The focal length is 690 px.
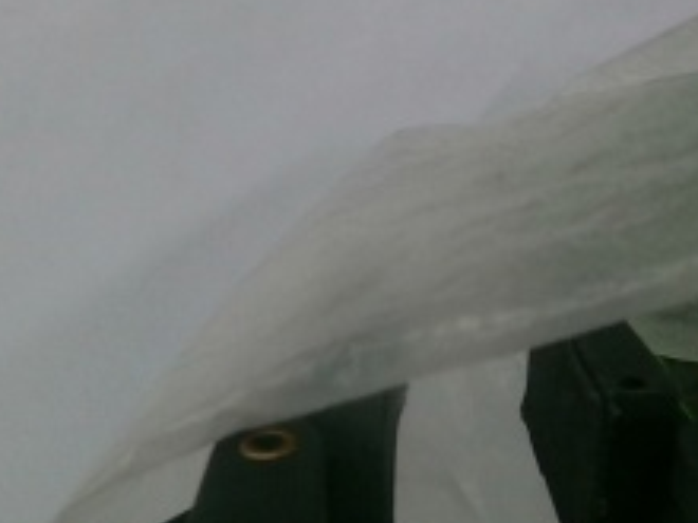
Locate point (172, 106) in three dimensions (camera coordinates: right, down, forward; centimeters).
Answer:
(-5.1, -4.5, 20.7)

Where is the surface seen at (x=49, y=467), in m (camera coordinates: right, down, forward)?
(-0.071, 0.050, 0.167)

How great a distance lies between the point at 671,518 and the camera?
2.77 inches

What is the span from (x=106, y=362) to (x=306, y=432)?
0.119m

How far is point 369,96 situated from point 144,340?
98mm

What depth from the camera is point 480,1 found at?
22.9 cm

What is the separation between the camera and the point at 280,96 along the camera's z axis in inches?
8.31

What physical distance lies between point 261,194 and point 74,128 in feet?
0.186

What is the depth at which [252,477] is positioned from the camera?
6.8cm

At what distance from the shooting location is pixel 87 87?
0.208 meters

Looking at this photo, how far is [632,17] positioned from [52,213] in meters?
0.194

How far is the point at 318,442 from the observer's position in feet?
0.235

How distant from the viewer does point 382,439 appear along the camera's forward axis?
3.06 inches

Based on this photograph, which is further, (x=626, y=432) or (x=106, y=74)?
(x=106, y=74)

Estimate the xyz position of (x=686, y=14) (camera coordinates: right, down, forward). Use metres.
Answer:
(0.117, -0.085, 0.233)

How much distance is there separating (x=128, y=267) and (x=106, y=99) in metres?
0.054

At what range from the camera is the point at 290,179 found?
20.0cm

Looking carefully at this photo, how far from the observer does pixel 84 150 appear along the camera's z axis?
0.658 feet

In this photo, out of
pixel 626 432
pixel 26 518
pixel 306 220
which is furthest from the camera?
pixel 306 220

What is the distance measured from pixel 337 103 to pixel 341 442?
15.0 cm

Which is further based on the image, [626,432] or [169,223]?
[169,223]

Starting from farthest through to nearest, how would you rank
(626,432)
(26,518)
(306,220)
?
(306,220)
(26,518)
(626,432)
